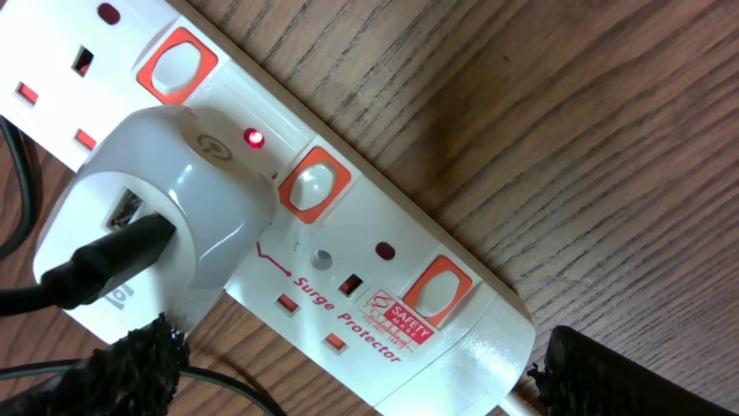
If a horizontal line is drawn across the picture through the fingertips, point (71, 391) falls below it.
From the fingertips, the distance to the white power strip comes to 31mm.
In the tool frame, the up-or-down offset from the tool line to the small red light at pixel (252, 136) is 43mm up.
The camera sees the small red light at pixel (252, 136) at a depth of 114mm.
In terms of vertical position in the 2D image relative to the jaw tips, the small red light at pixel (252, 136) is further up.
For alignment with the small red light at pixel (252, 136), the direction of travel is left.
